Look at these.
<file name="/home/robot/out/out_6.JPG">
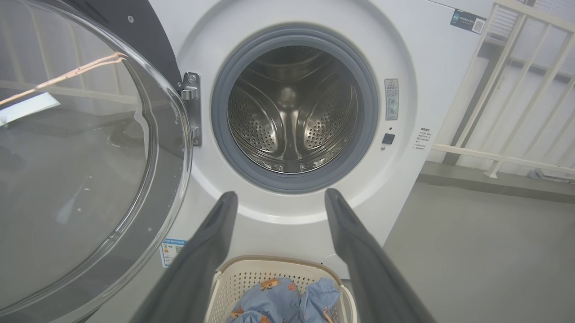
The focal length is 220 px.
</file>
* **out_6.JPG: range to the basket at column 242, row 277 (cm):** 52.1
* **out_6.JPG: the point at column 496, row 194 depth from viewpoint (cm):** 129.1
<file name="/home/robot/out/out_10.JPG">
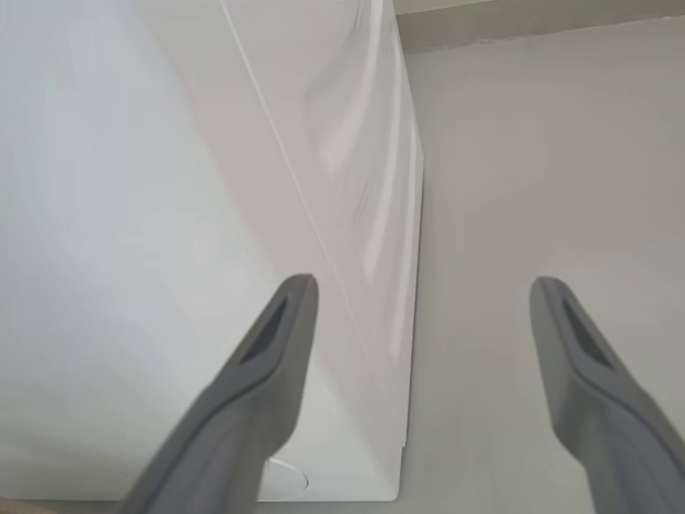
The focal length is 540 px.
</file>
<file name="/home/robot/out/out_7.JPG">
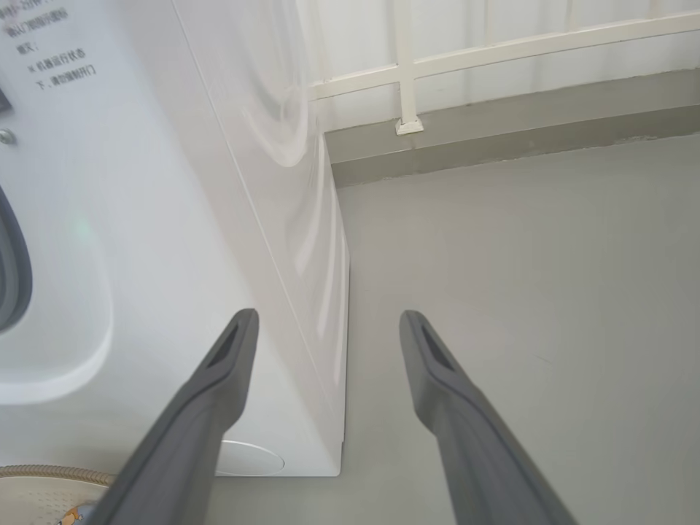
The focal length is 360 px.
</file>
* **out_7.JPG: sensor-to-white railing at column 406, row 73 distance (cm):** 84.5
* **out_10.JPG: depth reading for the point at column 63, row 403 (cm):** 32.7
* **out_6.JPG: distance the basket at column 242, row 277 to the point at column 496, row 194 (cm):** 157.8
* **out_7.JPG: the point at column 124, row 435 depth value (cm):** 34.0
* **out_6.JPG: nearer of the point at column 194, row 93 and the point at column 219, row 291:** point at column 194, row 93
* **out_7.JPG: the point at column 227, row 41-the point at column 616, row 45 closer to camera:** point at column 227, row 41
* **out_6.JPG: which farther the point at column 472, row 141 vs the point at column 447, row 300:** point at column 472, row 141
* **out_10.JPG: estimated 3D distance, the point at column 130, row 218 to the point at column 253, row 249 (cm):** 4.3
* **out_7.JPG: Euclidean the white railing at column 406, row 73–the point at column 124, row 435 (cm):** 87.7
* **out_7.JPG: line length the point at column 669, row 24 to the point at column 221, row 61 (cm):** 106.1
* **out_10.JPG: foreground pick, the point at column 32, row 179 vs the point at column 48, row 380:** point at column 32, row 179
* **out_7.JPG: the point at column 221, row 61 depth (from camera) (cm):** 19.5
